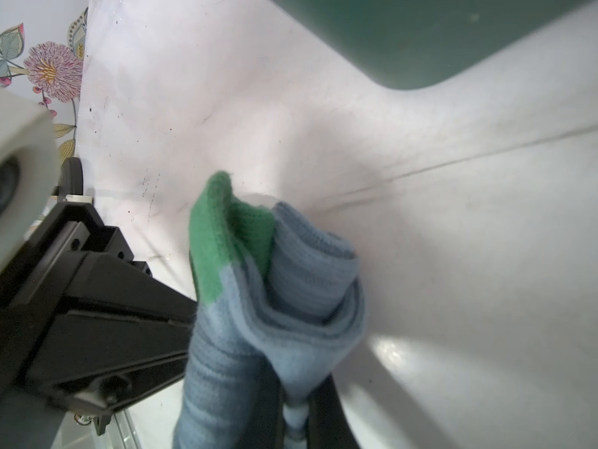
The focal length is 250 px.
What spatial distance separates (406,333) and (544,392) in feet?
0.112

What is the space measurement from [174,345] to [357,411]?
3.00 inches

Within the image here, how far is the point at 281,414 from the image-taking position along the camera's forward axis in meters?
0.065

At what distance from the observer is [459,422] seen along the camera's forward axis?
0.263ft

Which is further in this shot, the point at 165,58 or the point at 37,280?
the point at 165,58

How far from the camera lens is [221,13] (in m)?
0.151

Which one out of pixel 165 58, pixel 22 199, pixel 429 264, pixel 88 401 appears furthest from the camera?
pixel 165 58

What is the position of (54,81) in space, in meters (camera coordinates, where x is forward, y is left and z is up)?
(0.445, 0.456, 0.251)

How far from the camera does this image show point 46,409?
93mm

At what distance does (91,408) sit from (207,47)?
0.641 feet

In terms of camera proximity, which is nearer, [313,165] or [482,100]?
[482,100]

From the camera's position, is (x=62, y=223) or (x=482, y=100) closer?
(x=482, y=100)

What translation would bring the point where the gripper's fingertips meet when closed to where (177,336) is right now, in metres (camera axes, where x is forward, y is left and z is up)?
(0.006, 0.046, 0.004)

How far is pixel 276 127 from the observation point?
121mm

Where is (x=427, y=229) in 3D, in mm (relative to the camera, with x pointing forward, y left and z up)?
(81, -41, -1)

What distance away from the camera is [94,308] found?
0.313ft

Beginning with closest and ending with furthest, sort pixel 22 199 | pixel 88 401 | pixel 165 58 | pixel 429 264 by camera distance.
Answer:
pixel 22 199
pixel 429 264
pixel 88 401
pixel 165 58

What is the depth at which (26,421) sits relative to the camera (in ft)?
0.273

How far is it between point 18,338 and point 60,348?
0.013m

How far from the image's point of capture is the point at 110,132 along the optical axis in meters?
0.309

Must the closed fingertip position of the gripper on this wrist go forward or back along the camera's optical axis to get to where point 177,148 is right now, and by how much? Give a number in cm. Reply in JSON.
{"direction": "forward", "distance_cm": 9.4}

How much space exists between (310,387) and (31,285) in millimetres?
112

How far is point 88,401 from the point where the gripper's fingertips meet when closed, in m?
0.087

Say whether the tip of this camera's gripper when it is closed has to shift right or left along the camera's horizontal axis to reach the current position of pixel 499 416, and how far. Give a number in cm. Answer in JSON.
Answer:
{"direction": "right", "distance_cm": 5.9}

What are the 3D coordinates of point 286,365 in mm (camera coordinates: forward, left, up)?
(71, 4, -37)

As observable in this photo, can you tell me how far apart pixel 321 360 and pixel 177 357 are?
0.215ft

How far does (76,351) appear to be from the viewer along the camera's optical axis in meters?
0.085
